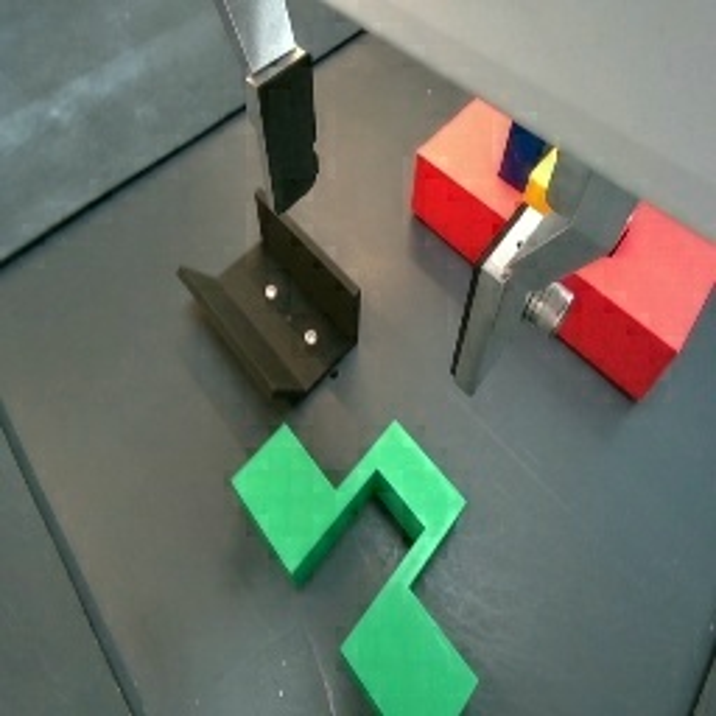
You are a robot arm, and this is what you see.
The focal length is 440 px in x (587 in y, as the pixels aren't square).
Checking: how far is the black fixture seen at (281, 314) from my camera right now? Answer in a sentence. In this image, the depth of the black fixture seen at (281, 314) is roughly 36.3 cm.
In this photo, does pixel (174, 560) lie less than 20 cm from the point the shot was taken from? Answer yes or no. No.
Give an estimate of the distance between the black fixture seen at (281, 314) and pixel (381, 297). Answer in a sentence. The distance separating the black fixture seen at (281, 314) and pixel (381, 297) is roughly 8.7 cm.
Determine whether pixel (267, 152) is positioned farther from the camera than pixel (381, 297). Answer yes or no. No.
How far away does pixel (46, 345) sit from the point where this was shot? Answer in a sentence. The camera sees pixel (46, 345) at a depth of 35.6 cm.
